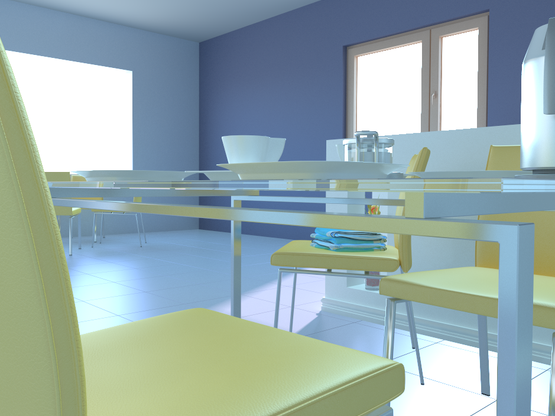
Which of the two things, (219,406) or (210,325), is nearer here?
(219,406)

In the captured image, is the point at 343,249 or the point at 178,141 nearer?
the point at 343,249

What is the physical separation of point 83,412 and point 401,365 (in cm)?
38

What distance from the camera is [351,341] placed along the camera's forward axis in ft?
6.50

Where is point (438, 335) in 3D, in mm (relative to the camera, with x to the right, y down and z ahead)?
(621, 492, 2035)

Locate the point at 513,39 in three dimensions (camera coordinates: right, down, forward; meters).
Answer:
(1.78, -1.27, 3.97)

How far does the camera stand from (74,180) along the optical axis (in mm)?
5729

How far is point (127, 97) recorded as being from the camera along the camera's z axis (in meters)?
6.41

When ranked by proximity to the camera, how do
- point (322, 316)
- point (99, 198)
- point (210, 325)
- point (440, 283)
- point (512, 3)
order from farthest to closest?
1. point (99, 198)
2. point (512, 3)
3. point (322, 316)
4. point (440, 283)
5. point (210, 325)

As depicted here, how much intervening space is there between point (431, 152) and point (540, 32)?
4.35ft

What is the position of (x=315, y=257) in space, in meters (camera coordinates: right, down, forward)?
(0.11, 0.15, 1.59)

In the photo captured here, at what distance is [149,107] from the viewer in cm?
650

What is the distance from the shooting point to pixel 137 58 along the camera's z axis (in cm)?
636

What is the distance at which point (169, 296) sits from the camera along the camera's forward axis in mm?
2751

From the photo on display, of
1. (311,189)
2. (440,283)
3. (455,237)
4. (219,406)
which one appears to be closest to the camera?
(455,237)

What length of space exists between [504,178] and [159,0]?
5.58 m

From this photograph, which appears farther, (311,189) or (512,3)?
(512,3)

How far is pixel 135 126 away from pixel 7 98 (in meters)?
6.32

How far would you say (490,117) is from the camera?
4.12 m

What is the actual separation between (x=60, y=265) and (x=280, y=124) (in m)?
5.60

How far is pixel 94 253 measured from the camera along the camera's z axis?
4499 millimetres

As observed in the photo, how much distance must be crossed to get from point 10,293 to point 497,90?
4.28 m

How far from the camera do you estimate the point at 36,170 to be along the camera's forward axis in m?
0.33
